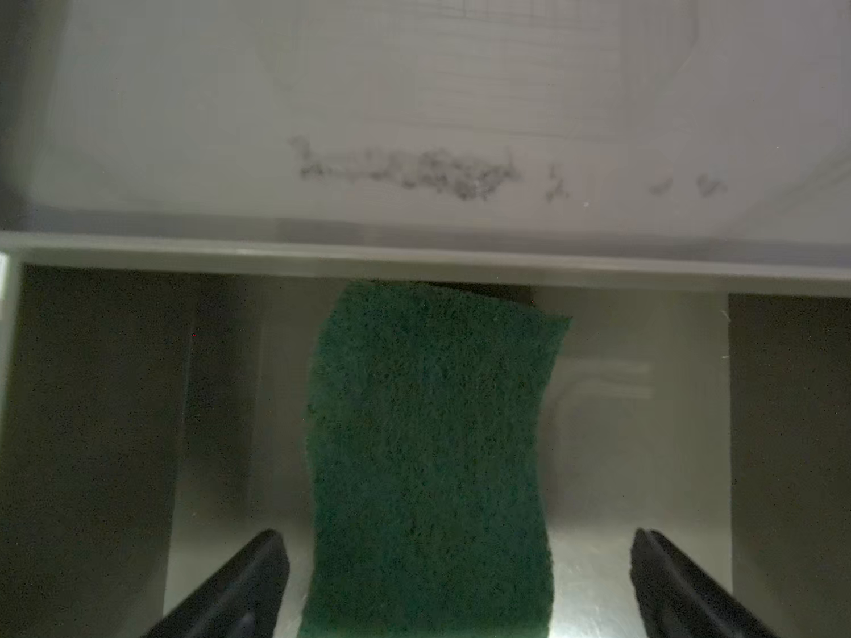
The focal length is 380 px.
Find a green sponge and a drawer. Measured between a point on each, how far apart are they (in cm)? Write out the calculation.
Green sponge: pixel (428, 441), depth ≈ 10.7 cm
Drawer: pixel (87, 441), depth ≈ 9.2 cm
Difference in the image plane ≈ 8.1 cm
Depth difference = 10.7 − 9.2 = 1.5 cm
Total distance = √(difference in the image plane² + depth difference²) = √(8.1² + 1.5²) = 8.2 cm
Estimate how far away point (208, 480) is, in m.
0.12
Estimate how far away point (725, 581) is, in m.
0.13
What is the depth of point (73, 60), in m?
0.08
